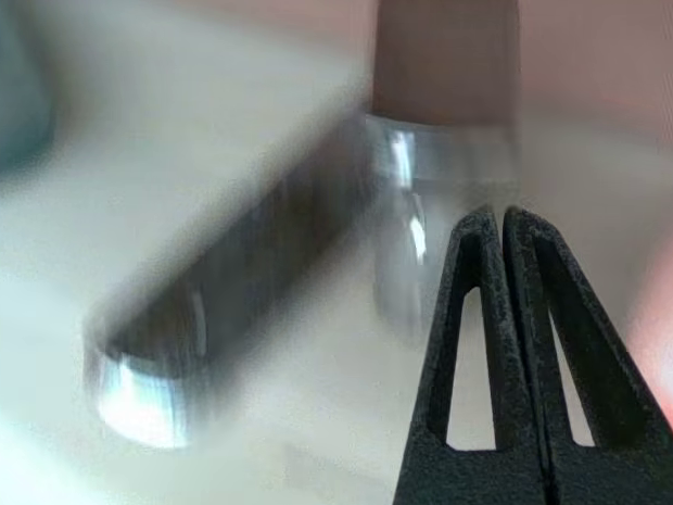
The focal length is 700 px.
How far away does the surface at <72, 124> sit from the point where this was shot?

40.3 cm.

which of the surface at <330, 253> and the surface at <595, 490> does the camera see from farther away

The surface at <330, 253>.

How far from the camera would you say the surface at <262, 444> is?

32.2 cm.

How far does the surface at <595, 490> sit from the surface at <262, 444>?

26.4 cm.

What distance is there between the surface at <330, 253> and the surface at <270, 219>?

2.0 cm.

